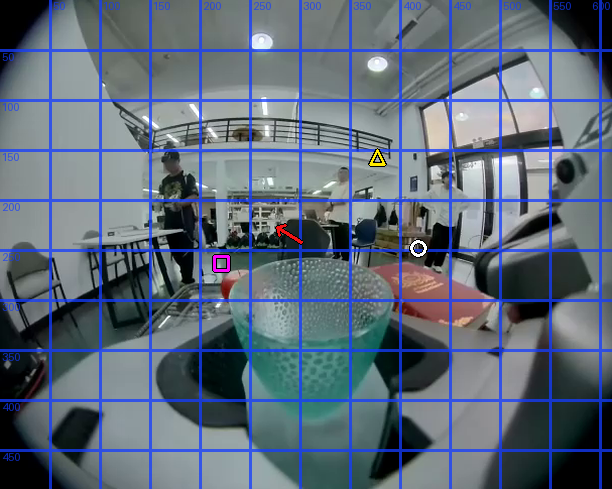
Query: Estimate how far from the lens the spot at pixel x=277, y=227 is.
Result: around 4.24 meters
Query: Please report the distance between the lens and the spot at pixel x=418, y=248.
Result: around 3.32 meters
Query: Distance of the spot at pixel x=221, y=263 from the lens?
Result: around 2.52 meters
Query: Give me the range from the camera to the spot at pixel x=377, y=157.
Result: around 4.05 meters
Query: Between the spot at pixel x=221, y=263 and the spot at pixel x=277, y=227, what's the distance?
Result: around 2.04 meters
